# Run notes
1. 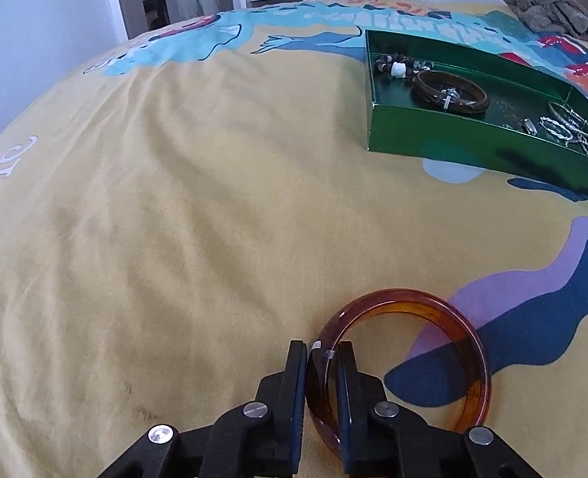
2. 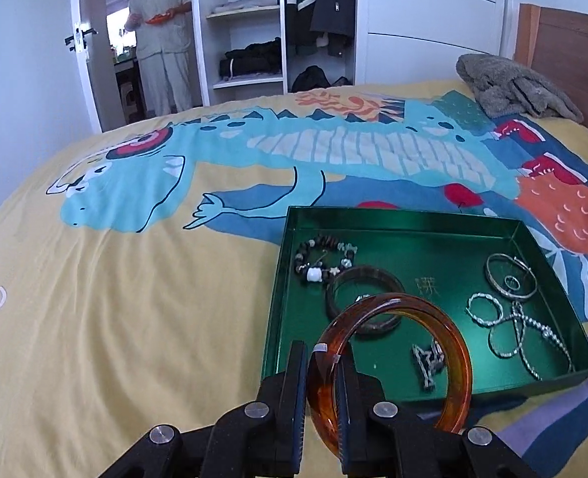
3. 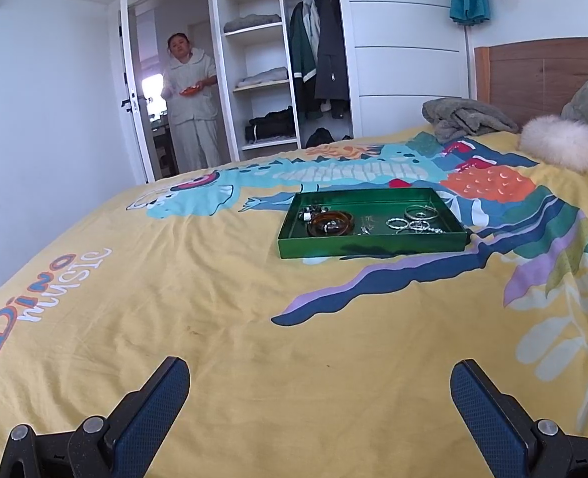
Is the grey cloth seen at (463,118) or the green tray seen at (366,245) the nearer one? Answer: the green tray
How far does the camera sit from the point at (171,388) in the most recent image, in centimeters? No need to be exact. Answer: about 9 centimeters
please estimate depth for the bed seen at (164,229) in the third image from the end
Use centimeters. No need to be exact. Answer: about 16 centimeters
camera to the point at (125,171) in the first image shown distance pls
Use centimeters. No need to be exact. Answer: about 20 centimeters
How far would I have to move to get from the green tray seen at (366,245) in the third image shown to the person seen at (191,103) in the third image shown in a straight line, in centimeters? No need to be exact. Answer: about 239 centimeters
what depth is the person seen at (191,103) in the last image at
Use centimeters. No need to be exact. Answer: about 231 centimeters
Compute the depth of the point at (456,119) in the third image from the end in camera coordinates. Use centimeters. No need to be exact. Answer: about 16 centimeters
